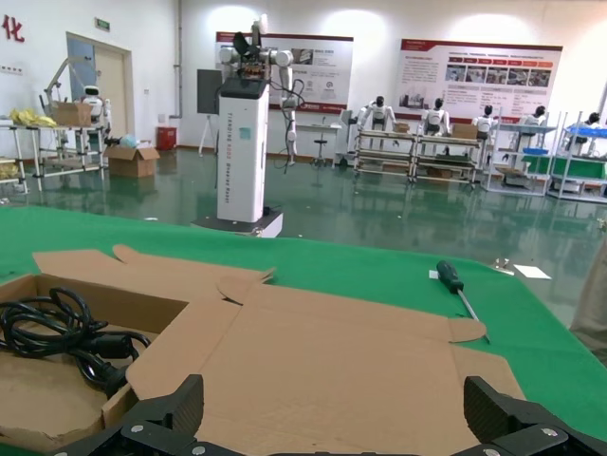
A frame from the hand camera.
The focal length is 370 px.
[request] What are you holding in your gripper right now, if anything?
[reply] My gripper doesn't appear to be holding anything; its fingers are open.
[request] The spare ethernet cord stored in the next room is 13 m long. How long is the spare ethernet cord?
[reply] 13 m
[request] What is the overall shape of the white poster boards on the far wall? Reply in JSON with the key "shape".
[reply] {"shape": "rectangular"}
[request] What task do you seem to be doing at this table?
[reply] I seem to be packing or unpacking a cardboard box on the table.
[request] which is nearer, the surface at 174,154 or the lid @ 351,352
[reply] The lid @ 351,352
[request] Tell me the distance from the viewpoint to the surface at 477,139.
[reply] 5.7 meters
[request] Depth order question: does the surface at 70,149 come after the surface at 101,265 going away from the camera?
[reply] Yes
